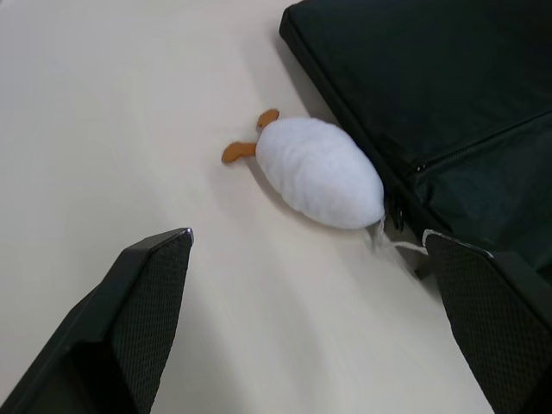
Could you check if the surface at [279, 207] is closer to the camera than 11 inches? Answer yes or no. yes
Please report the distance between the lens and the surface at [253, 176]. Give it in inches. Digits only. 9.2
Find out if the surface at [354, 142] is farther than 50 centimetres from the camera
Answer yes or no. no
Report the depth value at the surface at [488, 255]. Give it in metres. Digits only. 0.073
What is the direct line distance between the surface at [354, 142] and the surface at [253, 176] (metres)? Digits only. 0.071
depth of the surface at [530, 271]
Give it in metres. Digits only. 0.068
